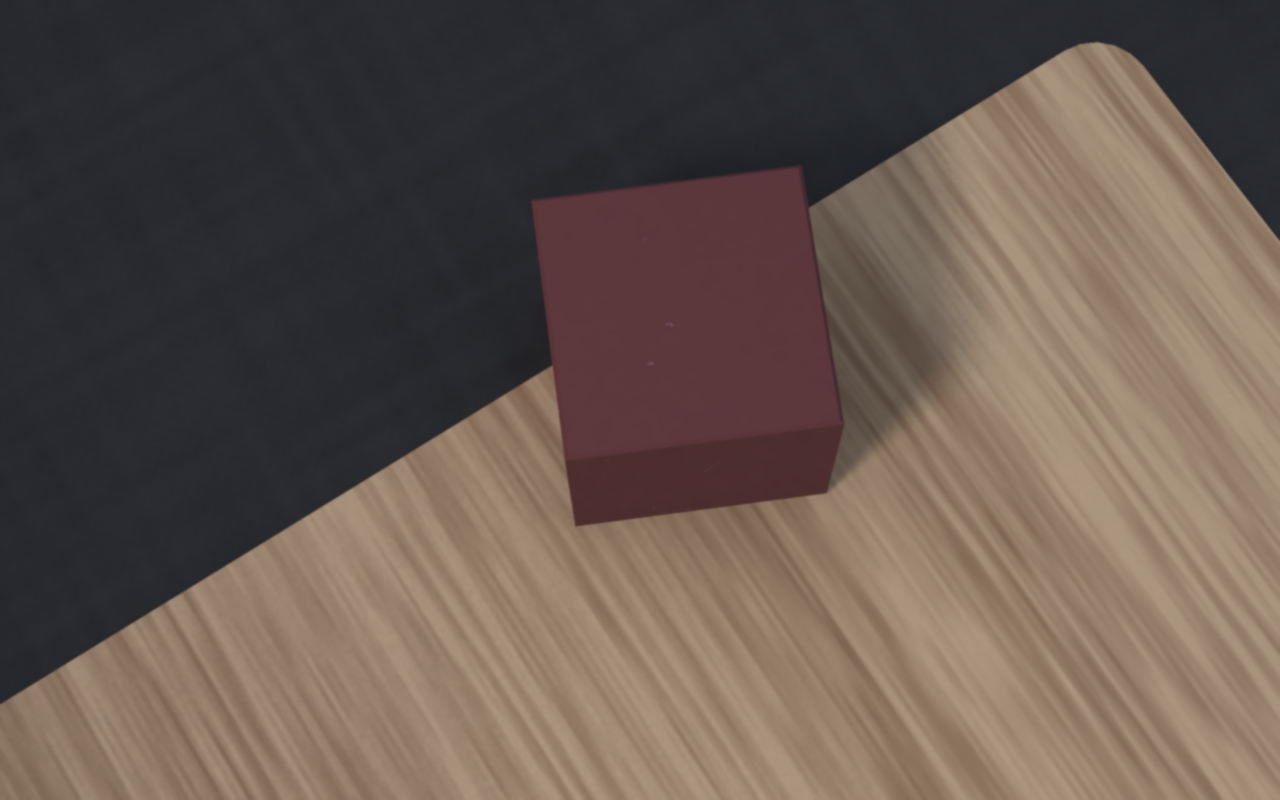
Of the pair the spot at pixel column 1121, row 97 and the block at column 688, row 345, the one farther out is the spot at pixel column 1121, row 97.
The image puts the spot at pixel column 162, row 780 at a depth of thirty-seven centimetres.
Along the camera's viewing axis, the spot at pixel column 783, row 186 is thirty-five centimetres out.
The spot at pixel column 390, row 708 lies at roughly thirty-seven centimetres from the camera.
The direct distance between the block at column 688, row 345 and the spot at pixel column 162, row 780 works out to eleven centimetres.
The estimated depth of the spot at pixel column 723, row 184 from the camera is thirty-five centimetres.
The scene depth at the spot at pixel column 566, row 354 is thirty-four centimetres.
